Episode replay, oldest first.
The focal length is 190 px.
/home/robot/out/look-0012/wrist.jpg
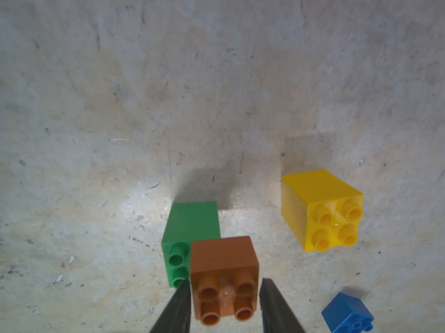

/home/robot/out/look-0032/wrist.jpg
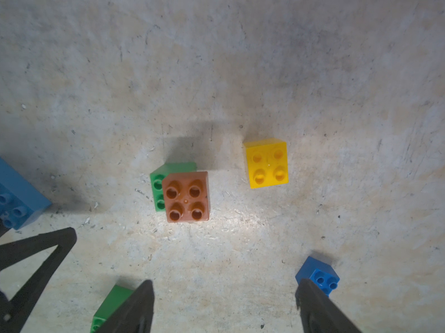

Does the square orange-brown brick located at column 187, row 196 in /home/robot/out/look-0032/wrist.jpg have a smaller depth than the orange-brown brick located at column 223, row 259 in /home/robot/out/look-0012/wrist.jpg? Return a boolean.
false
